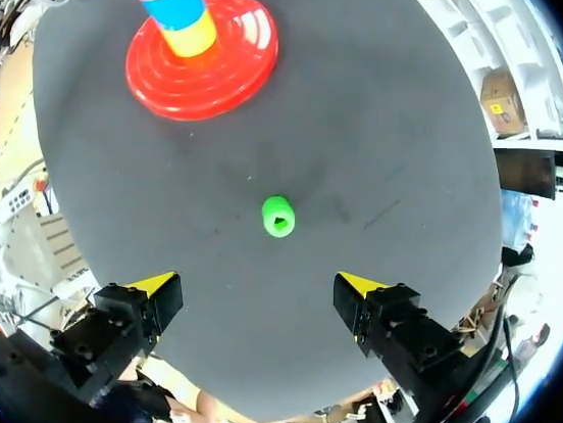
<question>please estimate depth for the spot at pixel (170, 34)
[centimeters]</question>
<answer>11.4 centimeters.</answer>
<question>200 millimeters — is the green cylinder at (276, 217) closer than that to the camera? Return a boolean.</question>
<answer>True</answer>
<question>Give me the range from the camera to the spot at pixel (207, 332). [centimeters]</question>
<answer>24.8 centimeters.</answer>
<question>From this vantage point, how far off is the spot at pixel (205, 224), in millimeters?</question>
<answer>218 millimeters.</answer>
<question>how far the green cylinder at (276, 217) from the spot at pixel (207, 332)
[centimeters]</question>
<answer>20.3 centimeters.</answer>
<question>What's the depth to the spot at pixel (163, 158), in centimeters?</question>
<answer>20.0 centimeters.</answer>
